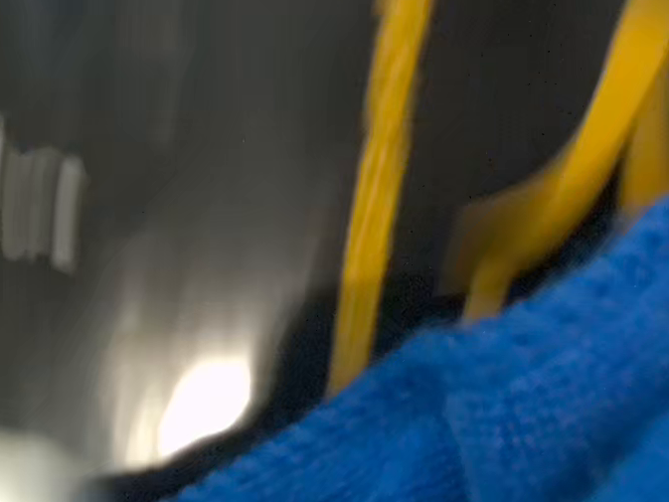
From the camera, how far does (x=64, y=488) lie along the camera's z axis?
102 mm

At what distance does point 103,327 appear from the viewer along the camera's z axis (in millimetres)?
95

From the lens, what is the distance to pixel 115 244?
0.300ft

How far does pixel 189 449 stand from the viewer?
97 millimetres

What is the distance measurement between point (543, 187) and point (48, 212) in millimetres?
61

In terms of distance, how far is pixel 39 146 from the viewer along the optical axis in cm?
9.0

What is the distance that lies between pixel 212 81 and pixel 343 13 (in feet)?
0.056

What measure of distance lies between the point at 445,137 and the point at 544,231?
16 mm

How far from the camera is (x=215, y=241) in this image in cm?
8.9

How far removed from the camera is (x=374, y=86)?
0.265ft

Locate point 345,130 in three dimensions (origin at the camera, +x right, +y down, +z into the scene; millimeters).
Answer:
(2, -13, 83)

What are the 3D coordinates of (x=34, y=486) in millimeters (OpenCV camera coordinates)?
(-42, 32, 103)

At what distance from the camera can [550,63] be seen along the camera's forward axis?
7.6 centimetres

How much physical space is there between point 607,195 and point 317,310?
3.9cm

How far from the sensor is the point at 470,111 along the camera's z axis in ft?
0.260

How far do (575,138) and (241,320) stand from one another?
0.047 metres

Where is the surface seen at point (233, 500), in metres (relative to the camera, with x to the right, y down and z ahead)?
(-0.012, 0.029, 0.083)
